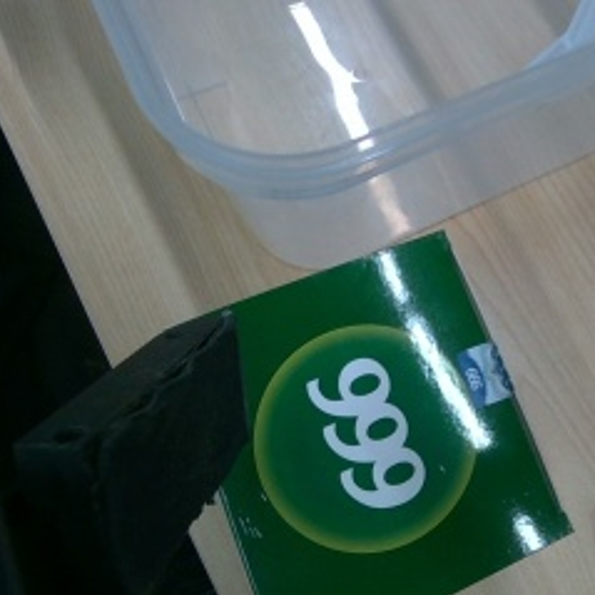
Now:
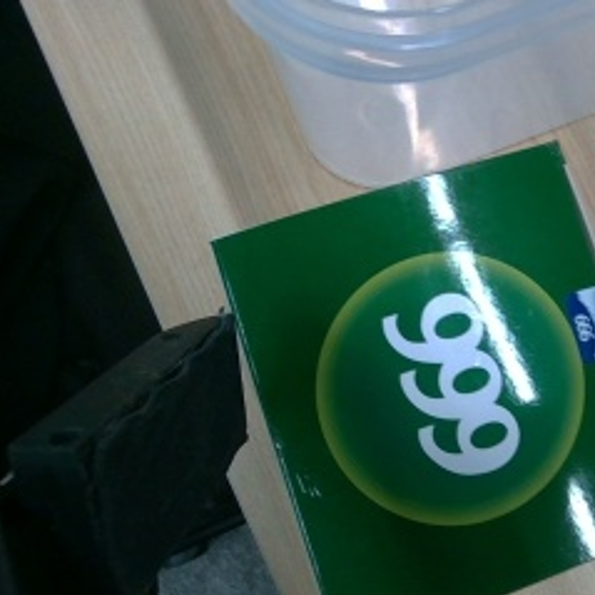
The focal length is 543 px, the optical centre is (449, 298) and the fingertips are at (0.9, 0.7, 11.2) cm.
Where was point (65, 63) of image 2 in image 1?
[42, 181]
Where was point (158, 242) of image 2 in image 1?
[124, 329]
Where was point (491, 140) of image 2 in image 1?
[415, 222]
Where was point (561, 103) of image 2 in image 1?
[475, 187]
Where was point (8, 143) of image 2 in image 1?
out of view
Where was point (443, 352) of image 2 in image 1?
[357, 407]
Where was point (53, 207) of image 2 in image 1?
[28, 303]
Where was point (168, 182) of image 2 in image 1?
[133, 276]
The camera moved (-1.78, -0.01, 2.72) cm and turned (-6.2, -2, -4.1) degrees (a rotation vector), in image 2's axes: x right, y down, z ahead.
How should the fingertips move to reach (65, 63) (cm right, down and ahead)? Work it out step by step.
In image 1: (42, 181)
Lens distortion: small
Without the rotation = (42, 181) rotated by (6.2, 2, 4.1) degrees = (70, 93)
Shift in y = 93 - 63 = 30 px
Pixels from centre = 93 - 298 = -205 px
Depth = (focal length · move down - pixels from centre · move ahead) / shift = (543 · (-0.01) - (-205) · 2.72) / 30 = (-5.43 - (-557.6)) / 30 = 552.17 / 30 = 18.4 cm
Right of the camera ≈ -13.2 cm
Down from the camera ≈ -8.0 cm
From the fingertips = (right, down, depth) - fingertips = (-13.2, -8.0, 18.4) - (0.9, 0.7, 11.2) = (-14.1, -8.7, 7.2) cm
Between the fingers? no
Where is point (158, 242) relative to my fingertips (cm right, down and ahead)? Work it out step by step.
In image 1: (124, 329)
Lens distortion: small
Without the rotation = (124, 329) rotated by (6.2, 2, 4.1) degrees = (149, 248)
Shift in x = 149 - 158 = -9 px, too small to triangulate
Depth by eye ≈ 17.8 cm
Right of the camera = (x - centre x) · depth / focal length = (158 - 449) · 17.8 / 543 = -9.5 cm
Down from the camera = (y - centre y) · depth / focal length = (242 - 298) · 17.8 / 543 = -1.8 cm
From the fingertips = (right, down, depth) - fingertips = (-9.5, -1.8, 17.8) - (0.9, 0.7, 11.2) = (-10.4, -2.5, 6.6) cm
Between the fingers? no
